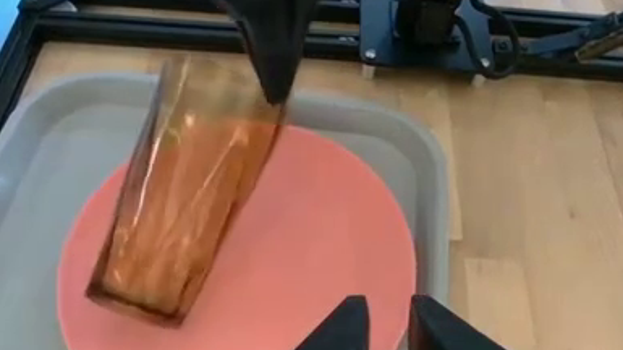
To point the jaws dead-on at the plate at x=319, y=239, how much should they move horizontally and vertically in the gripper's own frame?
25 millimetres to the left; 89 millimetres down
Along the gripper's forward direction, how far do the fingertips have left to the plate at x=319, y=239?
276 millimetres
